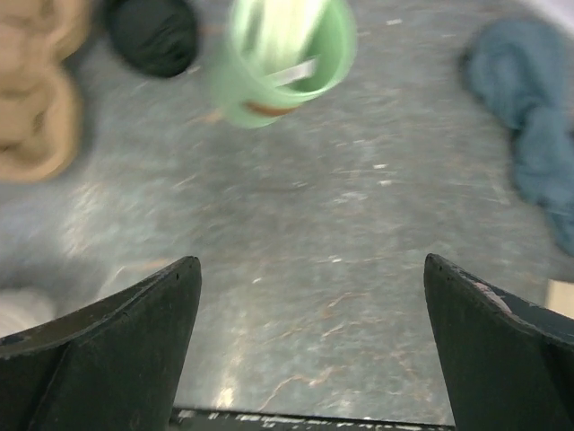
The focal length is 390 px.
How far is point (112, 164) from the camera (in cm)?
41.1
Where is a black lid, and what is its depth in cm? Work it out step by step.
Pixel: (152, 26)
Endpoints: (110, 39), (197, 39)
Span in the image = 197 − 110 = 87 px
Real span ≈ 8.3 cm
Depth = focal length × real span / span in the image = 390 × 8.3 / 87 = 37.2 cm
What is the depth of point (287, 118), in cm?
48.6
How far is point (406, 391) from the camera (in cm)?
57.6
